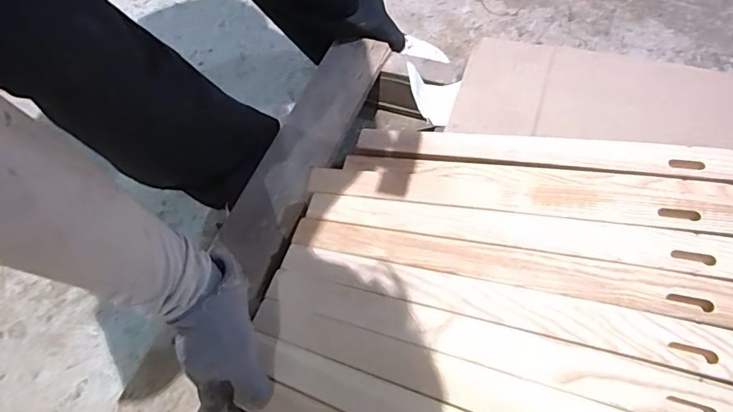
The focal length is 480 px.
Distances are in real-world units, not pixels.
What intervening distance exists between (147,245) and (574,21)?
82.3 cm

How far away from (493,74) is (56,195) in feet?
1.81

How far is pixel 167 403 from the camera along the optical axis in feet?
1.81

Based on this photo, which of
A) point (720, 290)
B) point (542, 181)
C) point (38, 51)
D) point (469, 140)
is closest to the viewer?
point (38, 51)

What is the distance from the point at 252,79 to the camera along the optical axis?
92.5 centimetres

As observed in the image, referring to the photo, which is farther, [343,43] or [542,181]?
[343,43]

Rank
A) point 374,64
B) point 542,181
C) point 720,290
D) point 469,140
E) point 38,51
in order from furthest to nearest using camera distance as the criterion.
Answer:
point 374,64
point 469,140
point 542,181
point 720,290
point 38,51

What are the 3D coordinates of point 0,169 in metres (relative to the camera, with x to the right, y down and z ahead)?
(-0.181, -0.020, 0.271)

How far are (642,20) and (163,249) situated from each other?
0.89 meters

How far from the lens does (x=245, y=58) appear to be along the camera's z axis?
95.2 cm

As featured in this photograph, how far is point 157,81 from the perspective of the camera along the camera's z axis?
0.46 metres

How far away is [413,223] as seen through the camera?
0.51m

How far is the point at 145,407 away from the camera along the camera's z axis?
0.56 meters

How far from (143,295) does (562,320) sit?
339 mm

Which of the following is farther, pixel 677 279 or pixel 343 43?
pixel 343 43

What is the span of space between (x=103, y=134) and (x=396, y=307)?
0.28 metres

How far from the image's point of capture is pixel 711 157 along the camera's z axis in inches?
19.64

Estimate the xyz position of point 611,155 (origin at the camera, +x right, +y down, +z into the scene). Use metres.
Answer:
(0.295, -0.061, 0.535)

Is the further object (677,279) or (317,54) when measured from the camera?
(317,54)

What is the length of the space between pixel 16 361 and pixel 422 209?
606mm

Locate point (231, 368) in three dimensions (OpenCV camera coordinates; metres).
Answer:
(-0.106, 0.131, 0.423)

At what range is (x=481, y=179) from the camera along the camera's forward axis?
0.53 m

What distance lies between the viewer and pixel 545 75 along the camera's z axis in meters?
0.65
